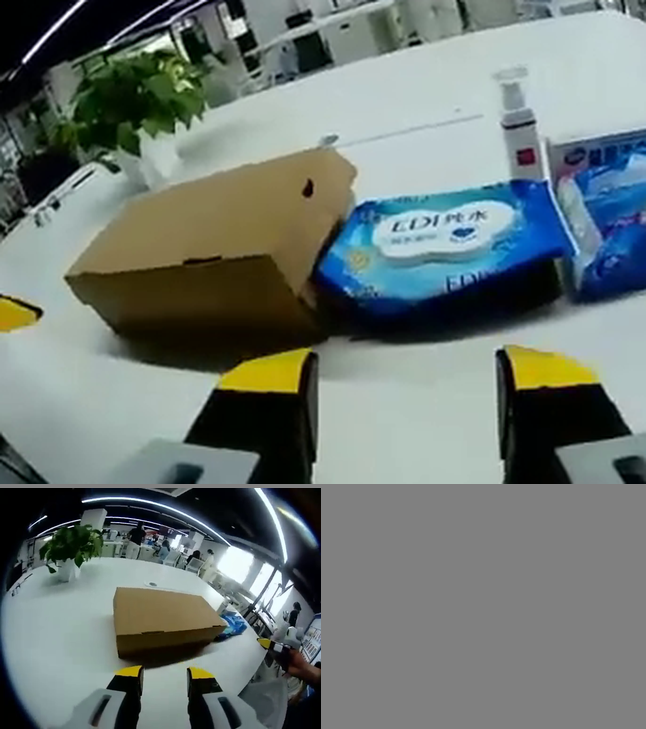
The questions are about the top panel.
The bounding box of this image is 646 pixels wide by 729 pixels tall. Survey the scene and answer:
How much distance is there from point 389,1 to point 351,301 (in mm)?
3484

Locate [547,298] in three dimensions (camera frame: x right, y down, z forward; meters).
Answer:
(0.144, 0.042, 0.229)

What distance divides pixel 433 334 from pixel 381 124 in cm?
41.1

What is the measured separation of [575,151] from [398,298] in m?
0.18

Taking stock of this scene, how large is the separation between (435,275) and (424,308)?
2.3 centimetres

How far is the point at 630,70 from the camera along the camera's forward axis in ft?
1.39

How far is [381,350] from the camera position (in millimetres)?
269

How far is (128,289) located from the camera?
1.089 ft

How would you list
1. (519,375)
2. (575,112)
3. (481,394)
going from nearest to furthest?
(519,375), (481,394), (575,112)

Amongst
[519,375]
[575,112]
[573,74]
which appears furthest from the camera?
[573,74]

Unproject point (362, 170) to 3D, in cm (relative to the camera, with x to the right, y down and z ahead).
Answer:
(4.9, -9.0, 49.4)

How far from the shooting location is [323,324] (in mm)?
300

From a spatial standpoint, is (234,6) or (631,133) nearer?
(631,133)

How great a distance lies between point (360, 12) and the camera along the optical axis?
2.80 metres

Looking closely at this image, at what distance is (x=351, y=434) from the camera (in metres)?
0.23

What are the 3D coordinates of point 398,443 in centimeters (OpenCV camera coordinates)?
(3.8, 12.0, 21.0)

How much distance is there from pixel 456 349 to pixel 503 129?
172 mm

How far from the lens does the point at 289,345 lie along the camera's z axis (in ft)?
1.02

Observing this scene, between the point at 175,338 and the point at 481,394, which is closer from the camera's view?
the point at 481,394

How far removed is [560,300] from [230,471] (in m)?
0.24

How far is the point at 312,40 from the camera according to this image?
4123 millimetres

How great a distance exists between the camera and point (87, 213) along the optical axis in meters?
0.92
